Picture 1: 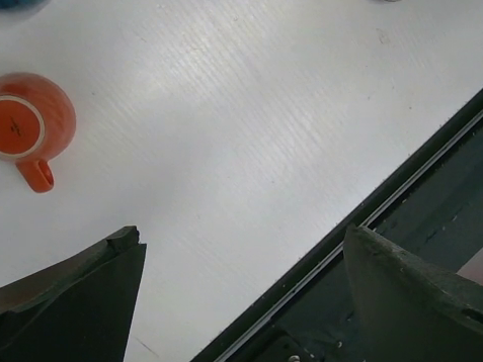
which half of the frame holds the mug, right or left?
left

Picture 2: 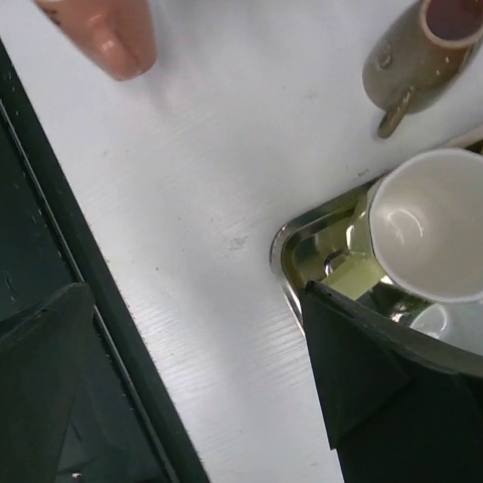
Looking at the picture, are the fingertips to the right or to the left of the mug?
left

